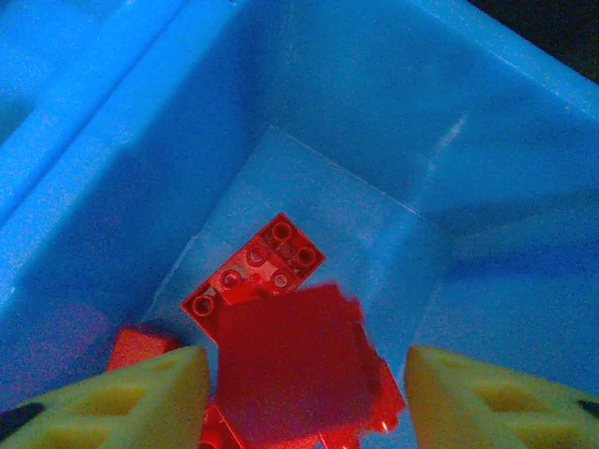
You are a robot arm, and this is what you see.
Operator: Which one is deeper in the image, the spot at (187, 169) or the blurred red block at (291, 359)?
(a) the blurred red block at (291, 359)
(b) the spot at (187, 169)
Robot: b
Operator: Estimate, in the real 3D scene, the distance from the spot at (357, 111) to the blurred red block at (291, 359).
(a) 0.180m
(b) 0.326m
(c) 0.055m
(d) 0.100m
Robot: d
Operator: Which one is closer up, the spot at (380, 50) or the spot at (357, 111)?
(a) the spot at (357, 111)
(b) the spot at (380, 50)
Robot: b
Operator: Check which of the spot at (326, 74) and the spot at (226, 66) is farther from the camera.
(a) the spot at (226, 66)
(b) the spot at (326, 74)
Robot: b
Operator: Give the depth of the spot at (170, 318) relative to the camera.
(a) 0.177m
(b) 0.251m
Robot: a
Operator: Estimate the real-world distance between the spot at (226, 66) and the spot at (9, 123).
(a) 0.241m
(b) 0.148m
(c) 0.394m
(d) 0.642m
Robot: b
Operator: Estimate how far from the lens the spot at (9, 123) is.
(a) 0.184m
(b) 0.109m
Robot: a
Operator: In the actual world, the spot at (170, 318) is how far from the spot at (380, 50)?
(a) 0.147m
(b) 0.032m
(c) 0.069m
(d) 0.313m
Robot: a
